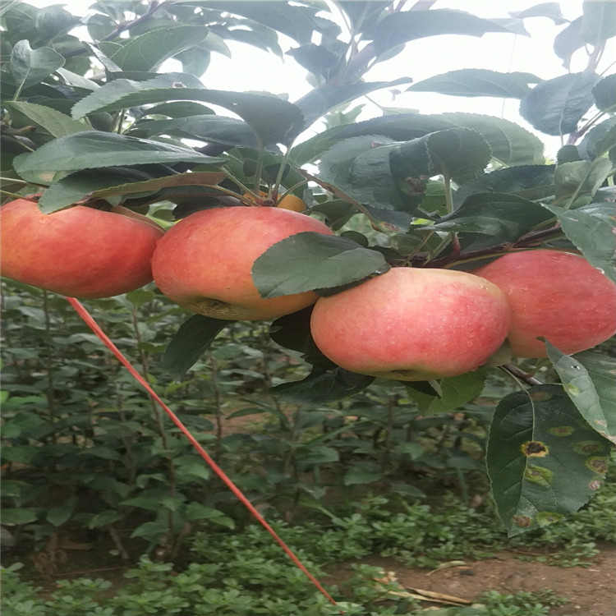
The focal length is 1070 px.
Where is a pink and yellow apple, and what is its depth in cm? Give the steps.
Position in the image: (412, 324)
Opposite edges: (312, 330), (509, 317)
Span in the image = √((509 − 312)² + (330 − 317)²) = 197 px
Real span ≈ 8.0 cm
Distance = focal length × real span ÷ span in the image = 1070 × 8.0 ÷ 197 = 43.5 cm
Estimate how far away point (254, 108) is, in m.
0.447
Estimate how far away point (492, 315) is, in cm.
43.7
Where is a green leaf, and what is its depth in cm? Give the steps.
Position in the image: (189, 88)
Opposite edges: (75, 103), (302, 117)
Span in the image = √((302 − 75)² + (117 − 103)²) = 227 px
Real span ≈ 9.5 cm
Distance = focal length × real span ÷ span in the image = 1070 × 9.5 ÷ 227 = 44.8 cm
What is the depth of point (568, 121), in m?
0.491
